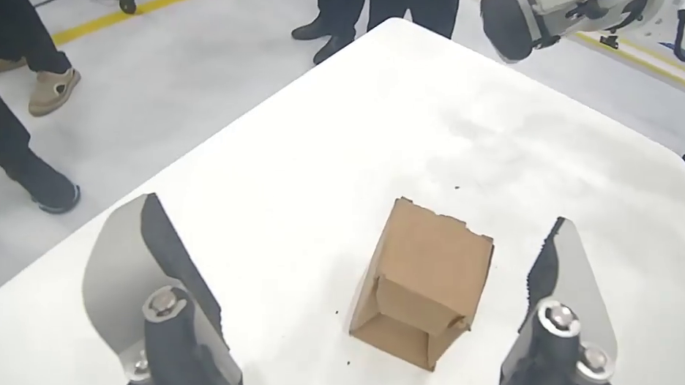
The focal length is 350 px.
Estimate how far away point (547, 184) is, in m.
0.46
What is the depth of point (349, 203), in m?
0.36
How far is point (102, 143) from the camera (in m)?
1.11
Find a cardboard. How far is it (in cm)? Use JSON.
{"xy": [427, 273], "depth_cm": 22.5}
